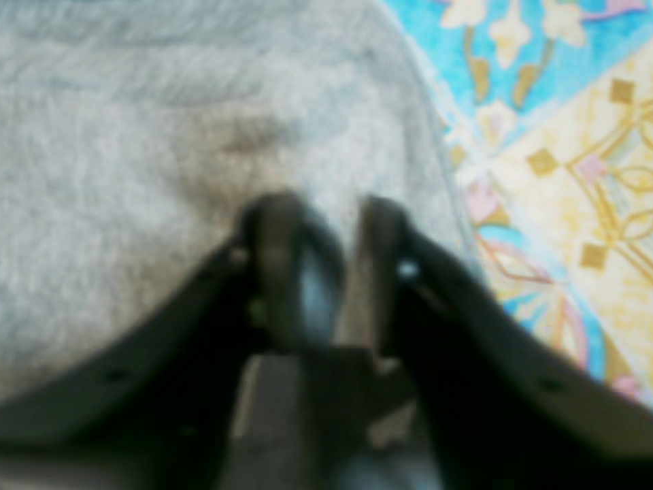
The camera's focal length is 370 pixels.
what is distance between the surface at (565, 324) and the grey cloth located at (64, 137)
Answer in cm. Answer in a sentence.
Answer: I get 16.3 centimetres.
Using depth, how far is the surface at (296, 48) from the surface at (280, 294)? Answer in cm. Tell me briefly.
Answer: Close to 7.3 centimetres.
How far would I have to move to get from the surface at (17, 52) to the surface at (469, 239) in a straight line? Answer in cm. Tell me briefly.
Answer: About 15.0 centimetres.
The surface at (532, 150) from the surface at (17, 333), distance? Answer in cm. Tell me briefly.
Answer: Estimated: 16.7 centimetres.
Estimate the distance from the camera to the grey cloth located at (64, 137). Answer in cm. Tell me briefly.
Answer: 11.2 centimetres, roughly.
How far from the camera would you say the surface at (17, 52) is? Answer in cm. Answer in a sentence.
Answer: That's 11.2 centimetres.
At what distance from the camera does the surface at (296, 48) appear? Answer in cm. Answer in a sentence.
Answer: That's 11.1 centimetres.
